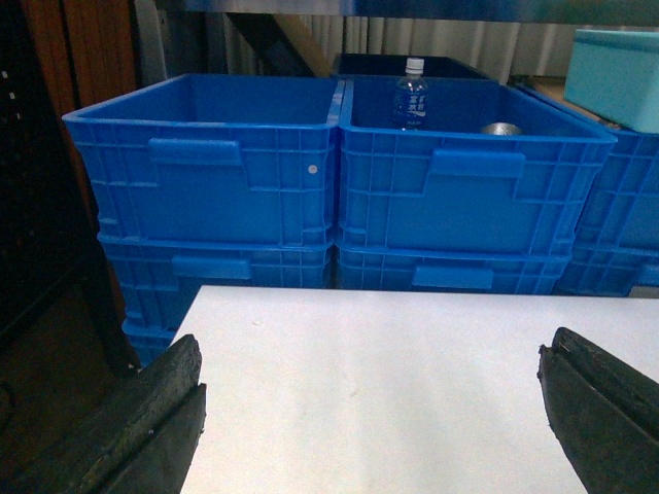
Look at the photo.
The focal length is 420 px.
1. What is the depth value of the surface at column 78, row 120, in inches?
Around 18.4 inches.
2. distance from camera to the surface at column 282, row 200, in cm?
It's roughly 51.0 centimeters from the lens.
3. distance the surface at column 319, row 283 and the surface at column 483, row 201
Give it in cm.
They're about 23.7 centimeters apart.
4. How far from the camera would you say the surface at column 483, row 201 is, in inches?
The camera is 19.9 inches from the surface at column 483, row 201.
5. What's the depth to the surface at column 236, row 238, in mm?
It's 538 millimeters away.
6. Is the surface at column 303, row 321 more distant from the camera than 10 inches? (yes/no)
yes
